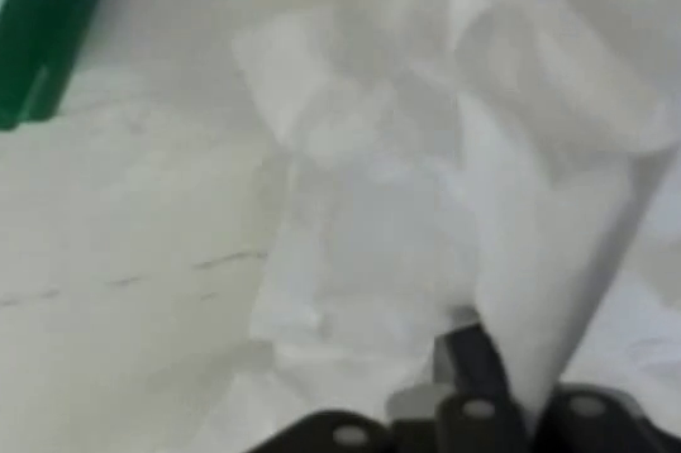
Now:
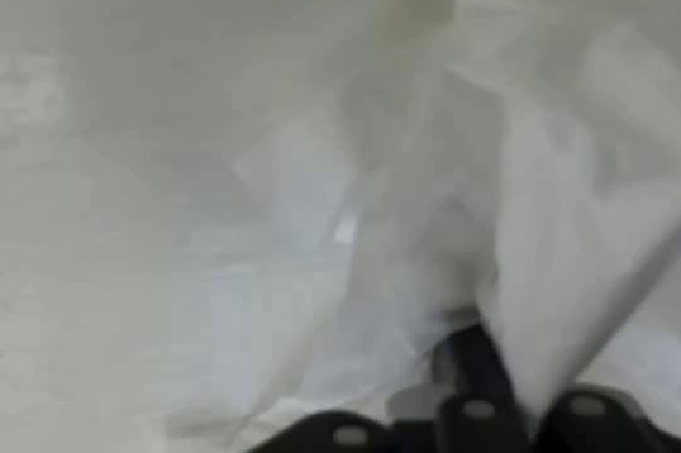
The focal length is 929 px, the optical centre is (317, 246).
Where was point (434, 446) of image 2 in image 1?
on the gripper
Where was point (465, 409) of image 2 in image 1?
on the gripper
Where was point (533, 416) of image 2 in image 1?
on the gripper
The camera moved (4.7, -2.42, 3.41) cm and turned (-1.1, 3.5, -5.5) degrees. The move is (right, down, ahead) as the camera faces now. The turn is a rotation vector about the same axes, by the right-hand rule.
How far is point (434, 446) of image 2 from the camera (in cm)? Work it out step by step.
In image 1: it moves with the camera, so can't triangulate
Depth ≈ 12.3 cm
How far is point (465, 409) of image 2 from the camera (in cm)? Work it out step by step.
In image 1: it moves with the camera, so can't triangulate
Depth ≈ 12.7 cm
